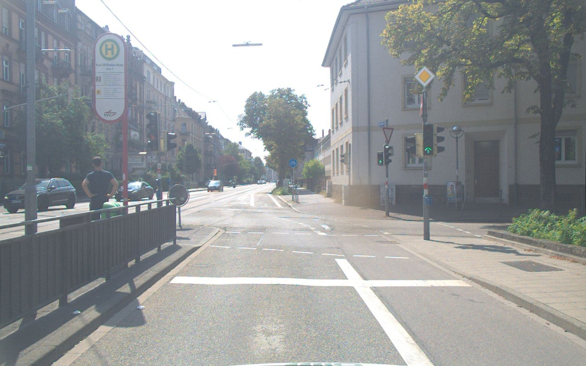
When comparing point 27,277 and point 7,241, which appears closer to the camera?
point 7,241

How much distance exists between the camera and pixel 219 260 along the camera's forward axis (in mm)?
9573

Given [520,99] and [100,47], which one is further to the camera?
[520,99]

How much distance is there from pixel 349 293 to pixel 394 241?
6394 mm

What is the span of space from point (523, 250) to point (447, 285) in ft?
14.2

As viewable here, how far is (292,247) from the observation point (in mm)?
11691

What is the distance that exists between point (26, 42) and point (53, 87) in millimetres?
40441

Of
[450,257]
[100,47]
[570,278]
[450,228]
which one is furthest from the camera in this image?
[450,228]

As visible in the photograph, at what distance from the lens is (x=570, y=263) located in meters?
8.93

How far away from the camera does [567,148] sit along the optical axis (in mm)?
23393

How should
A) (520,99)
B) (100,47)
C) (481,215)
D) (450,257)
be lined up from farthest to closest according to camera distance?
(520,99), (481,215), (450,257), (100,47)

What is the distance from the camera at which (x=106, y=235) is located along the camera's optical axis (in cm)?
687

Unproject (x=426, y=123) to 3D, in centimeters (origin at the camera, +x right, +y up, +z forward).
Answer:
(673, 280, 2569)

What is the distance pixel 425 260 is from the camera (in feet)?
32.8

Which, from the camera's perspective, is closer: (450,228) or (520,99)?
(450,228)

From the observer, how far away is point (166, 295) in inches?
259

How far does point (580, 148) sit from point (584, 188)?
68.4 inches

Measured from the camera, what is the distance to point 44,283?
16.4ft

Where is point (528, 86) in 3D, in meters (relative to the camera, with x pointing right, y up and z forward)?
(11.09, 4.28, 23.64)

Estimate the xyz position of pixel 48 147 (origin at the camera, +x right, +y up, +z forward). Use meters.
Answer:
(-19.19, 2.36, 37.90)

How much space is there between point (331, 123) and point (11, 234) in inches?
1342

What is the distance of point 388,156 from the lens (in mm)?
26448

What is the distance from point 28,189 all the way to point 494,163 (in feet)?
78.1
